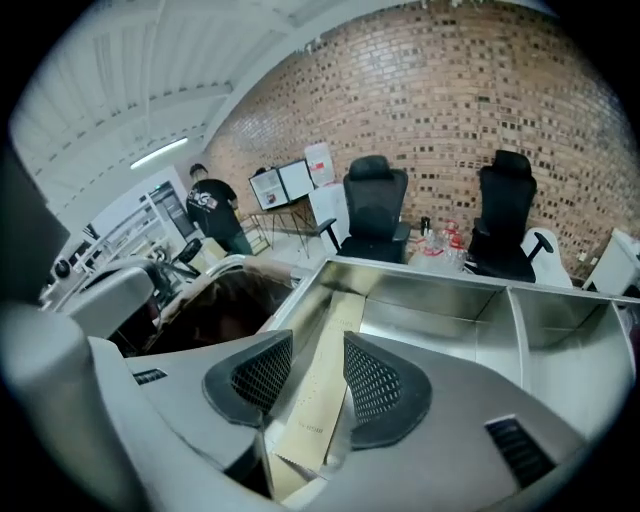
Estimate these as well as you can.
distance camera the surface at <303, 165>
Roughly 2.3 metres.
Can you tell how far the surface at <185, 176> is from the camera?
I'd say 4.1 metres.
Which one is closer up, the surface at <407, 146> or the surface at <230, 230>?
The surface at <407, 146>.
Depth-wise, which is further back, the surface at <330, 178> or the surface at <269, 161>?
The surface at <269, 161> is deeper.
